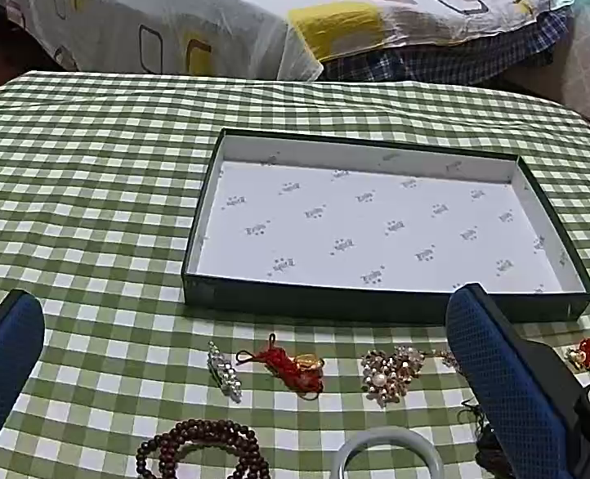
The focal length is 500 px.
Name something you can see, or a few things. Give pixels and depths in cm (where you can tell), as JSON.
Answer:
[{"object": "tray", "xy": [382, 306], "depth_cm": 36.3}, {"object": "bangle", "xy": [386, 477]}]

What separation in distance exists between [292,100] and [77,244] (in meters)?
0.38

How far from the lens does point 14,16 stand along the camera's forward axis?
1647mm

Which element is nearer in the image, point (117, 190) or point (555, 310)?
point (555, 310)

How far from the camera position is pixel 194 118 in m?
0.58

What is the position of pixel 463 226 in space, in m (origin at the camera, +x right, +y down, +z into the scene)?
(0.165, -0.008, 0.473)

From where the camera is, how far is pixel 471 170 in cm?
52.9

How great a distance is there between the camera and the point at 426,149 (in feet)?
1.70

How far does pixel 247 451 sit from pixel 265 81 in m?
0.57

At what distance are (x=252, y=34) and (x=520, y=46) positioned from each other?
1039mm

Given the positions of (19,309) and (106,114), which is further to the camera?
(106,114)

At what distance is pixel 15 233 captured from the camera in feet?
1.31

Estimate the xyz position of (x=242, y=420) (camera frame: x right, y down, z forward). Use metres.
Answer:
(-0.031, 0.116, 0.305)

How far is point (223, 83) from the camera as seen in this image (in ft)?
2.26

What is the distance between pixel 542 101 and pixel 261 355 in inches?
27.79

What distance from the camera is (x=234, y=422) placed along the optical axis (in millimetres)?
303

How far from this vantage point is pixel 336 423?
1.017 feet

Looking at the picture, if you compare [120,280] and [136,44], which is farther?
[136,44]
